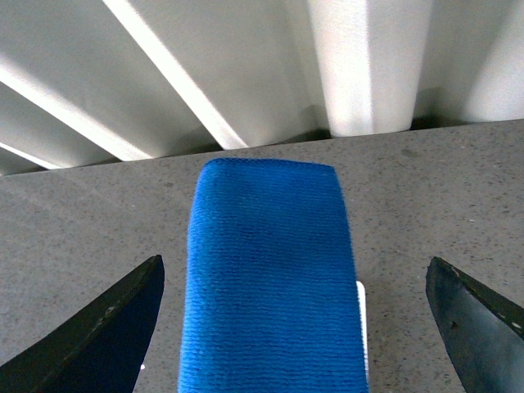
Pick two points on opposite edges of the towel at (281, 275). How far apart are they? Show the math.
Actual size ≈ 9.0 cm
Edge pixels: (187, 275), (355, 275)
Size in pixels = 355 - 187 = 168 px
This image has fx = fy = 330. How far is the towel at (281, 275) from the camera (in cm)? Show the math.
Distance from the camera = focal length × actual size / size in pixels = 330 × 9.0 / 168 = 17.7 cm
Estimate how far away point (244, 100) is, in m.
0.330
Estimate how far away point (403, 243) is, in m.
0.304
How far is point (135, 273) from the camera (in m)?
0.089
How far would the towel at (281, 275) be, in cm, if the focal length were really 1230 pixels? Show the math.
Distance from the camera = focal length × actual size / size in pixels = 1230 × 9.0 / 168 = 65.9 cm
